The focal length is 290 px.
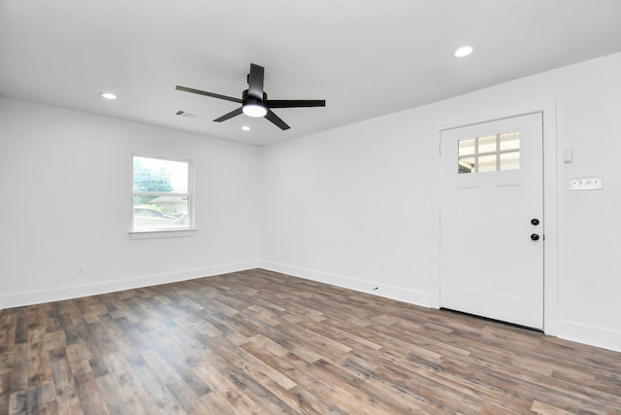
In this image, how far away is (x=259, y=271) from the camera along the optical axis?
5812 mm

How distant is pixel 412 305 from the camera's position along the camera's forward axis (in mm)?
3760

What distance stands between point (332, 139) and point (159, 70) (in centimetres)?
276

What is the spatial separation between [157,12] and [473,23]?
2252 mm

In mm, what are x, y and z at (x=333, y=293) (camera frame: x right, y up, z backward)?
(338, -1264, -4355)

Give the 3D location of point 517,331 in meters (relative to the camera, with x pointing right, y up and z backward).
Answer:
(2.06, -1.24, -2.93)

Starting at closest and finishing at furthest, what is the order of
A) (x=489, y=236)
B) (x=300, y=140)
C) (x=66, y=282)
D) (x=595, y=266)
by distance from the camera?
(x=595, y=266), (x=489, y=236), (x=66, y=282), (x=300, y=140)

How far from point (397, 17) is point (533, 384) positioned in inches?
108

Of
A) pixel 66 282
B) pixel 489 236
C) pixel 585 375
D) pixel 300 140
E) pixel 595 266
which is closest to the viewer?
pixel 585 375

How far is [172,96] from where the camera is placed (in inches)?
139

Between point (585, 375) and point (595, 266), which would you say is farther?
point (595, 266)

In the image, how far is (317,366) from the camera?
7.52 feet

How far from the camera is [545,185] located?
9.56 ft

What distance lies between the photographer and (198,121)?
4562 mm

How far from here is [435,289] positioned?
3.64 metres

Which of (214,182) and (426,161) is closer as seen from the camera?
(426,161)

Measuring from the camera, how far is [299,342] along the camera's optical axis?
2715 mm

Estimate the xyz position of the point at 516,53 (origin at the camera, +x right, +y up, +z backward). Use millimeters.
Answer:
(1791, 1331, -2555)

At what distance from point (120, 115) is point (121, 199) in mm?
1250

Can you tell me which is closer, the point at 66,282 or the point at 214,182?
the point at 66,282

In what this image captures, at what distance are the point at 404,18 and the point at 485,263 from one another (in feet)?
8.64

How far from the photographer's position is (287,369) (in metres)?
2.25

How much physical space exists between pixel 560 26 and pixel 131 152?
207 inches
